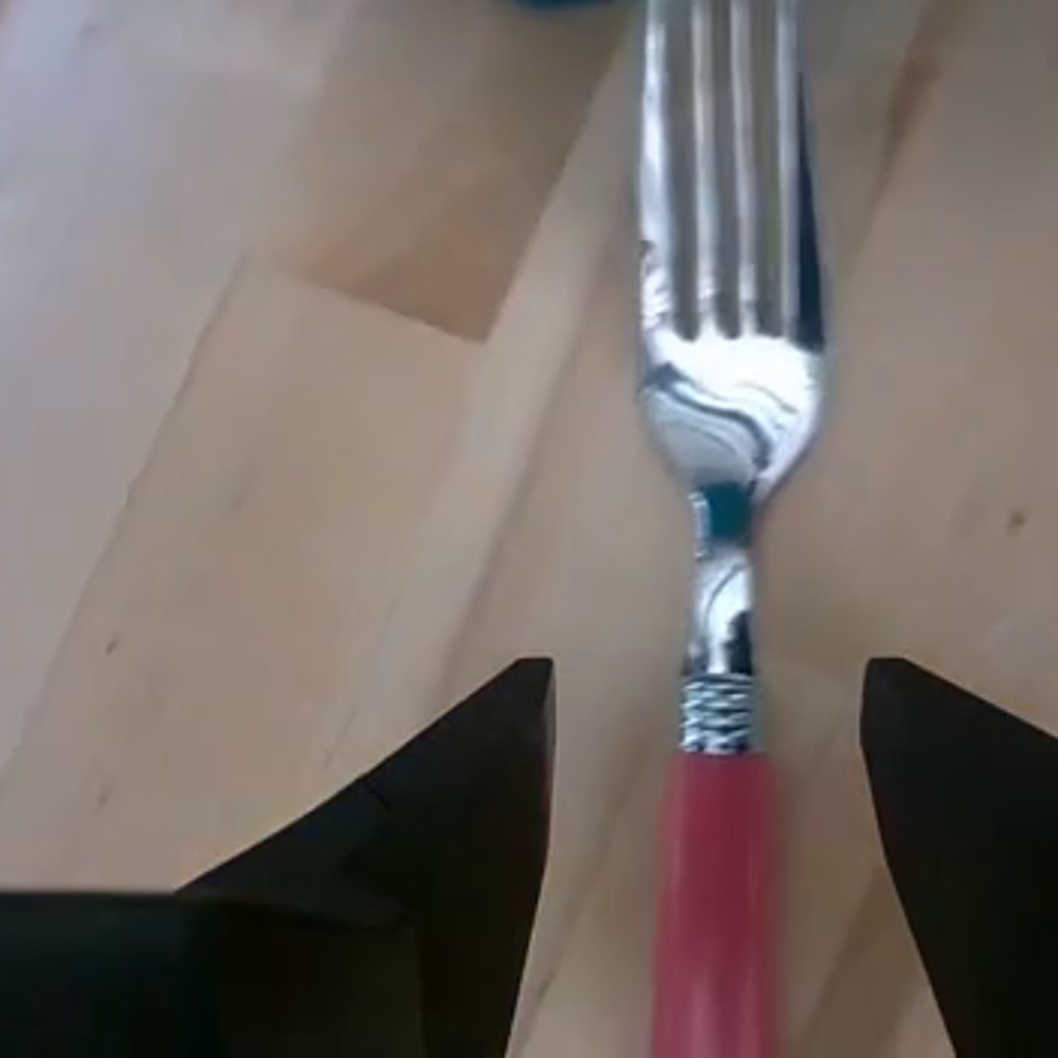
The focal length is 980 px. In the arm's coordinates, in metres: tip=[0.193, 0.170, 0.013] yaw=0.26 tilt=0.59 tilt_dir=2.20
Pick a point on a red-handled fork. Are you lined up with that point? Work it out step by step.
Red-handled fork: pixel (719, 491)
Spot straight below the gripper: (726, 699)
Error right in the picture ≈ 0.000 m
Error up in the picture ≈ 0.028 m
Picture right, in the arm's axes = (cos(yaw), sin(yaw)) = (cos(0.26), sin(0.26)) = (0.966, 0.257)
Picture up, in the arm's axes = (-sin(yaw), cos(yaw)) = (-0.257, 0.966)
Move = error right × picture right + error up × picture up = 0.000 × (0.966, 0.257) + 0.028 × (-0.257, 0.966) = (-0.007, 0.027) m
Goal = tip + move = (0.193, 0.170) + (-0.007, 0.027) = (0.186, 0.197) m
Distance to move = √((-0.007)² + 0.027²) = 0.028 m
Lined up (within 0.02 m)? 0.028 ≥ 0.02, so no
